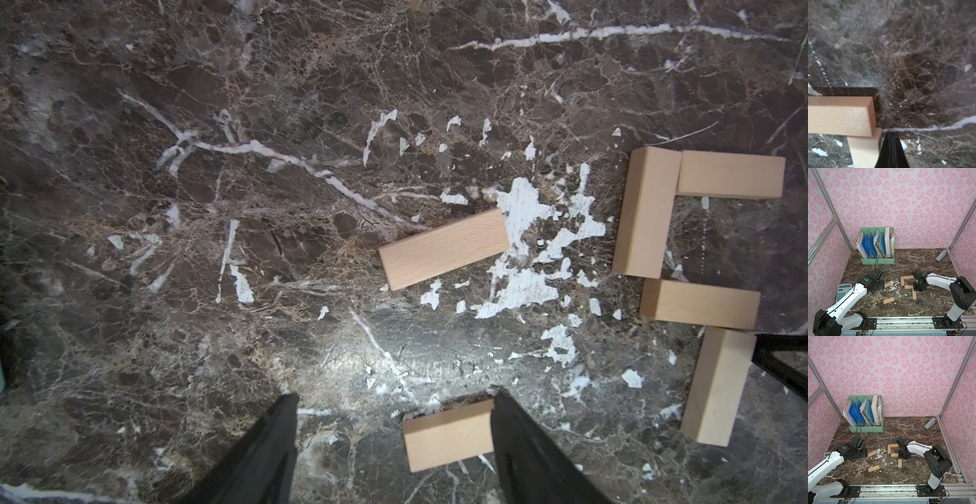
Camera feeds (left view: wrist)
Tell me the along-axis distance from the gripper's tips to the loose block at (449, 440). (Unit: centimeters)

about 6.4 centimeters

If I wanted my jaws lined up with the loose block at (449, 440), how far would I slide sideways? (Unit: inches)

right by 1.6 inches

